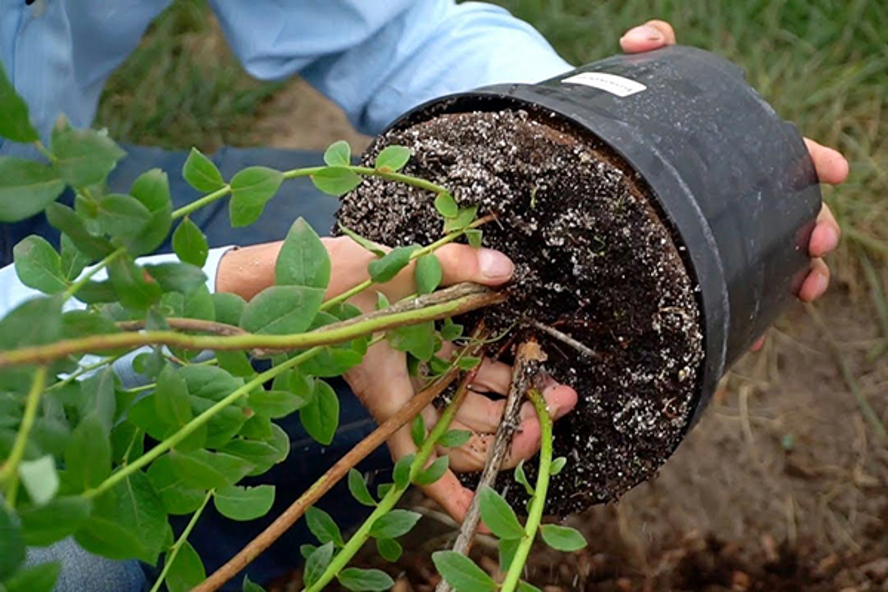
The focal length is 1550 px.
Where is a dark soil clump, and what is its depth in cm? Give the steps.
Position in the image: (564, 280)
Edge pixels: (455, 114), (674, 449)
Span in the image = √((674 - 455)² + (449 - 114)²) = 400 px
Physical span ≈ 20.6 cm
Depth = focal length × physical span / span in the image = 1550 × 20.6 / 400 = 79.8 cm
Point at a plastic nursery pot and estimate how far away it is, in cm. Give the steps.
Position in the image: (691, 176)
Edge pixels: (585, 67), (798, 286)
Span in the image = √((798 - 585)² + (286 - 67)²) = 305 px
Physical span ≈ 16.1 cm
Depth = focal length × physical span / span in the image = 1550 × 16.1 / 305 = 81.8 cm
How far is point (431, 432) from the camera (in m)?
0.78
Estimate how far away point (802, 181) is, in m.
0.86
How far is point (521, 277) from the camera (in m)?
0.81
